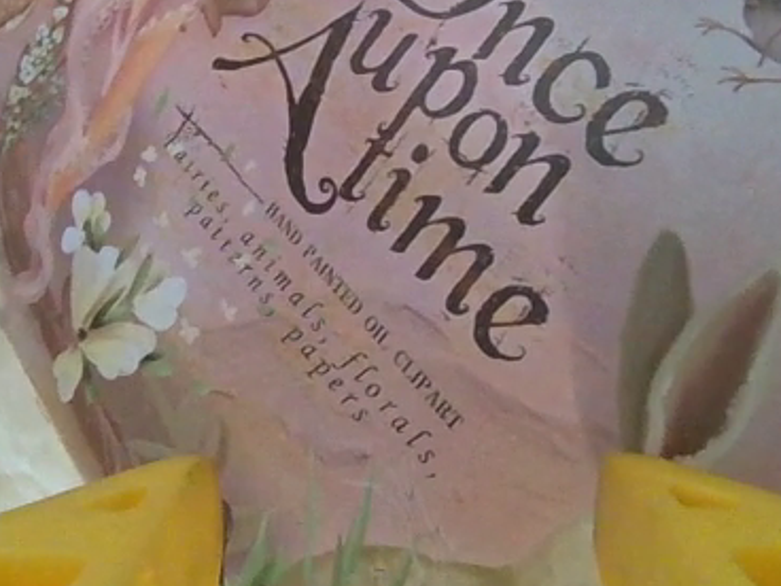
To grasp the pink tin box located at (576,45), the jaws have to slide right.
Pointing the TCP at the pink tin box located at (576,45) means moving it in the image up.
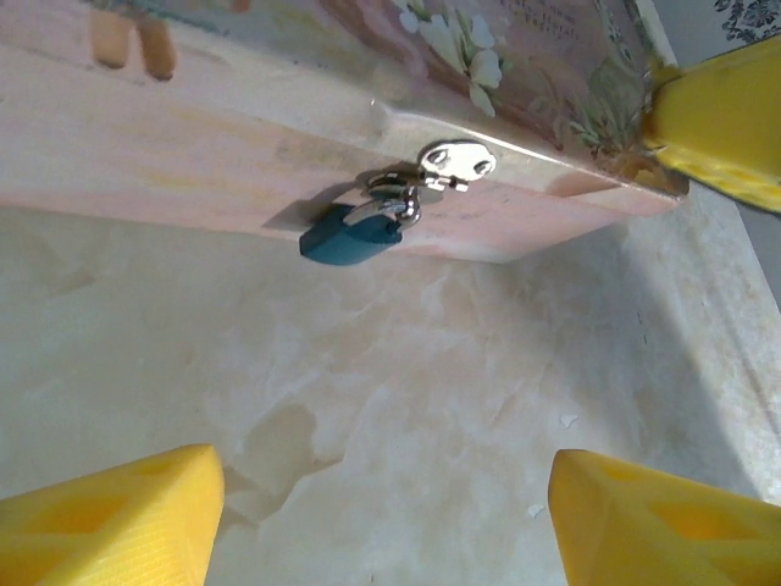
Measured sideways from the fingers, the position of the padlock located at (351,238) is 0.4 inches left.
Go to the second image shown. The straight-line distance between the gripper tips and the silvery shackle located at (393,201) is 2.8 inches.
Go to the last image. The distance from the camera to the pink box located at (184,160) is 4.3 inches.
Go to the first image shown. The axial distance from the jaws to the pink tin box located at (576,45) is 1.4 inches.
